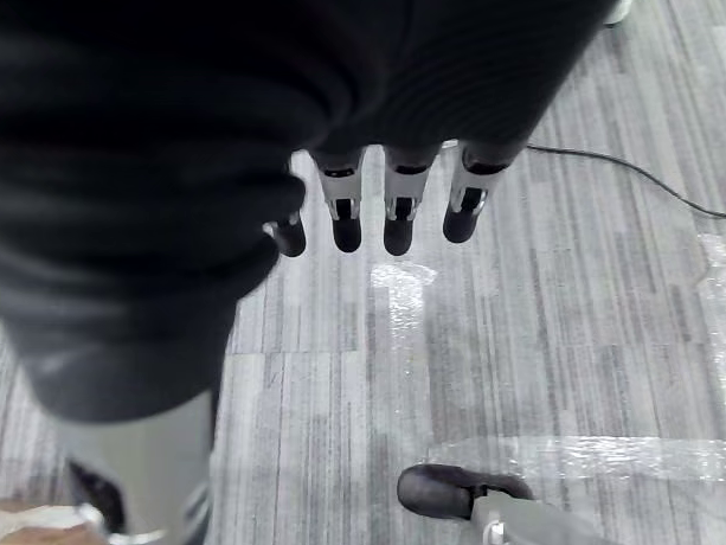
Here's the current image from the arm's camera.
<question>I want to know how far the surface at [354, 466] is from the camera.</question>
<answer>56.4 centimetres</answer>
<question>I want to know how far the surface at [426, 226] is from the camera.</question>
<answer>64.2 centimetres</answer>
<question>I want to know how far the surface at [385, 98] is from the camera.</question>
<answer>8.2 centimetres</answer>
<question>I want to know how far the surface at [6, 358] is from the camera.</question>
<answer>63.9 centimetres</answer>
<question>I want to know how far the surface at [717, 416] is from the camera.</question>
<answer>54.1 centimetres</answer>
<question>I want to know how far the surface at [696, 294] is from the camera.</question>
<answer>57.7 centimetres</answer>
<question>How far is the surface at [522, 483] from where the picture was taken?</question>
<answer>54.2 centimetres</answer>
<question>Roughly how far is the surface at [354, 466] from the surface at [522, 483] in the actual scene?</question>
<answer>24.3 centimetres</answer>
